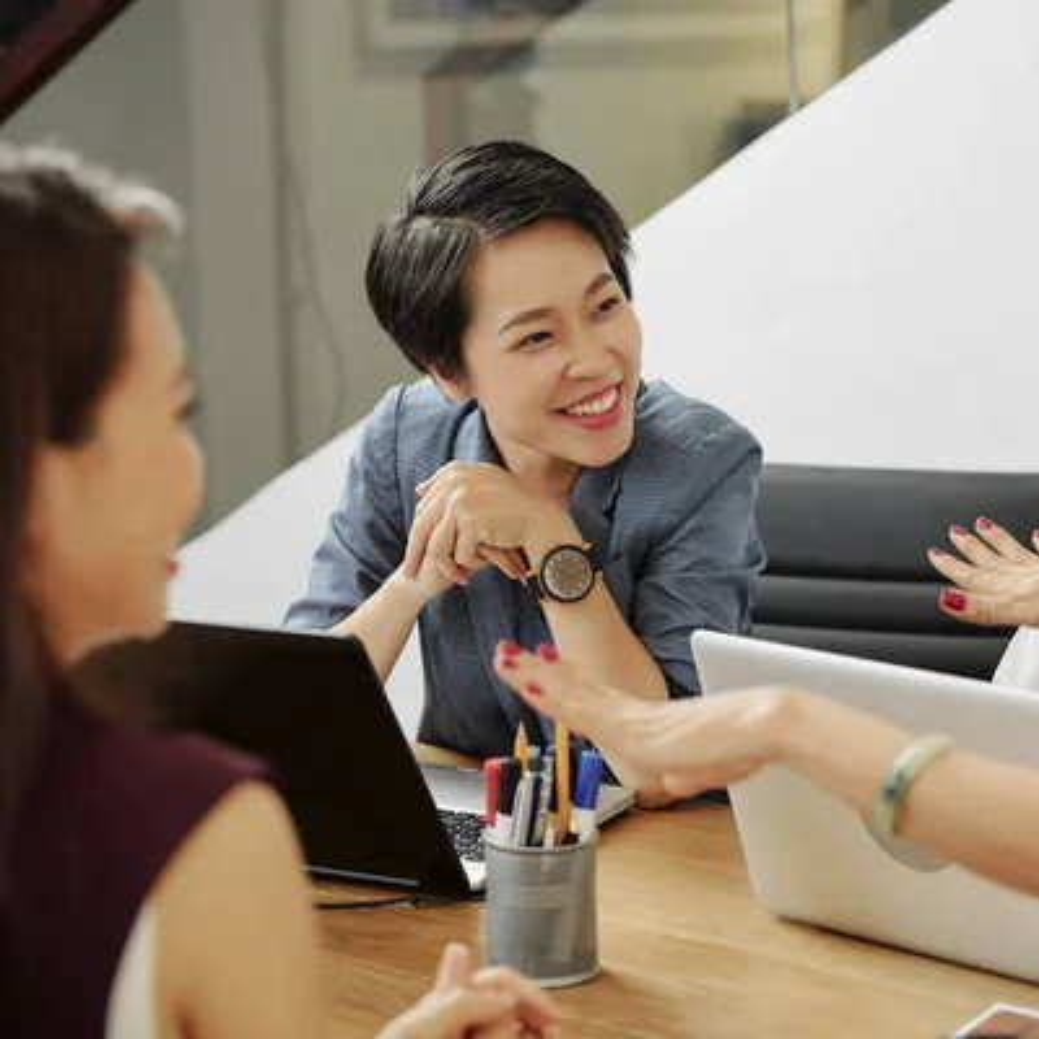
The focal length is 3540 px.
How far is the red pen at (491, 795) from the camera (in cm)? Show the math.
Edges: (495, 757), (489, 832)
Physical span across the line of sight ≈ 4.7 cm
Span in pixels = √((495 - 489)² + (832 - 757)²) = 75 px
Distance = focal length · physical span / span in pixels = 3540 · 4.7 / 75 = 221.8 cm
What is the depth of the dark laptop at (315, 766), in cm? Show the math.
Edges: (142, 641), (478, 894)
Physical span across the line of sight ≈ 27.8 cm
Span in pixels = √((478 - 142)² + (894 - 641)²) = 421 px
Distance = focal length · physical span / span in pixels = 3540 · 27.8 / 421 = 233.8 cm
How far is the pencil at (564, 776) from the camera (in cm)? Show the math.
Edges: (563, 725), (562, 845)
Physical span across the line of sight ≈ 7.5 cm
Span in pixels = √((563 - 562)² + (845 - 725)²) = 120 px
Distance = focal length · physical span / span in pixels = 3540 · 7.5 / 120 = 221.2 cm
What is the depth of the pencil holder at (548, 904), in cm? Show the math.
Edges: (541, 848), (541, 986)
Physical span across the line of sight ≈ 8.7 cm
Span in pixels = 986 - 848 = 138 px
Distance = focal length · physical span / span in pixels = 3540 · 8.7 / 138 = 223.2 cm
